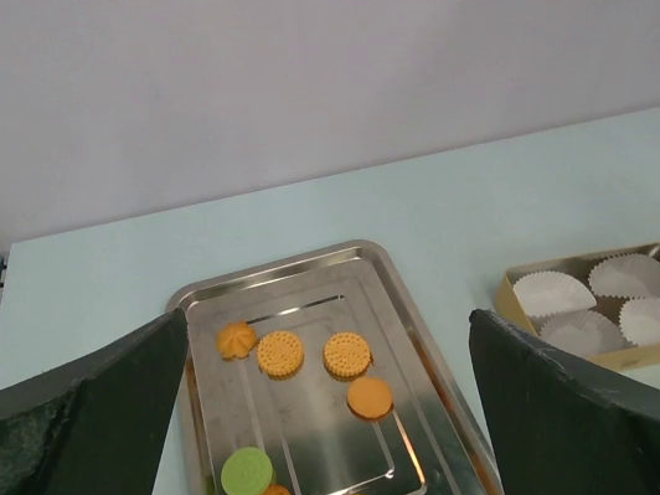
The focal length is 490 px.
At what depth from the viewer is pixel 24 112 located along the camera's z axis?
1.643 ft

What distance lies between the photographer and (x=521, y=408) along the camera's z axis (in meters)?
0.107

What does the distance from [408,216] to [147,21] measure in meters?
0.361

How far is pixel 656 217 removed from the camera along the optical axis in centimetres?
61.0

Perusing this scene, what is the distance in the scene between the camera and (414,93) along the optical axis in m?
0.618

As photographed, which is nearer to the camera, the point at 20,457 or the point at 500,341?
the point at 20,457

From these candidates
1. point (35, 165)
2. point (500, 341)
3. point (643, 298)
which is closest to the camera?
point (500, 341)

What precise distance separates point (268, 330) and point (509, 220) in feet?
1.090

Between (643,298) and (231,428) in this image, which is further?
(643,298)

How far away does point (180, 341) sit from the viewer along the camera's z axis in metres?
0.146

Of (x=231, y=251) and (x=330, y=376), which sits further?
(x=231, y=251)

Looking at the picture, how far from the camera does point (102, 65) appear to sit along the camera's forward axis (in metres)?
0.489

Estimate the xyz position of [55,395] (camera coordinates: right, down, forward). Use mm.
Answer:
(-49, 26, 85)

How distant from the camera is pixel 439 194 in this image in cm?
64.7

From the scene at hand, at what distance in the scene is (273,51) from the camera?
1.736 ft

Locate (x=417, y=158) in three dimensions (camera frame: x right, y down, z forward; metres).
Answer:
(0.125, -0.127, 0.696)

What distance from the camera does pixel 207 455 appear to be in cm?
43.0

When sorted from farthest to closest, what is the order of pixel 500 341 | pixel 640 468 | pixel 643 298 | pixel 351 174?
1. pixel 351 174
2. pixel 643 298
3. pixel 500 341
4. pixel 640 468

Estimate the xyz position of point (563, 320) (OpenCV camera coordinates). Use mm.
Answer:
(237, 74, 485)

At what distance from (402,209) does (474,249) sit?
0.107 m

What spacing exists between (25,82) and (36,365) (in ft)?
0.936

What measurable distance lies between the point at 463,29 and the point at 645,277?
34.6cm

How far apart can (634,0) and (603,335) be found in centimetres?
43.3
